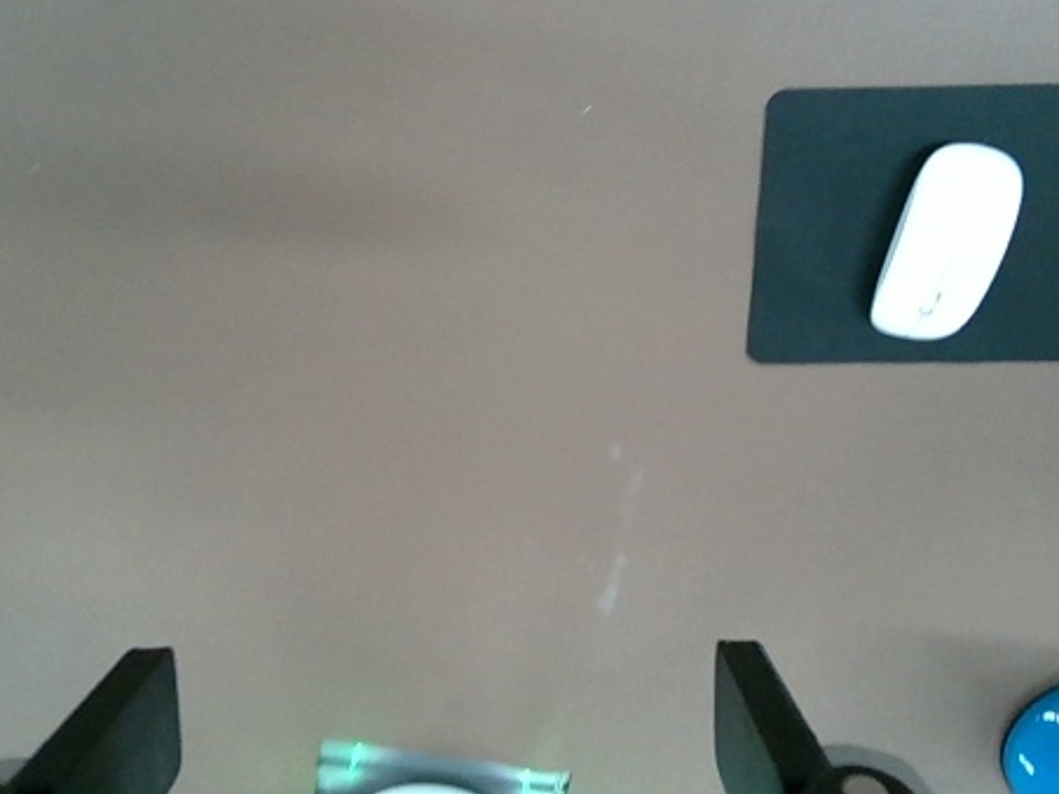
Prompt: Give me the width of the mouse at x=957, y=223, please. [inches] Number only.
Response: 2.4

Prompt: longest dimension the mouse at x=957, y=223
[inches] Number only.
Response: 4.3

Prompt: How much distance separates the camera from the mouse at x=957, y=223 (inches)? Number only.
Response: 18.8

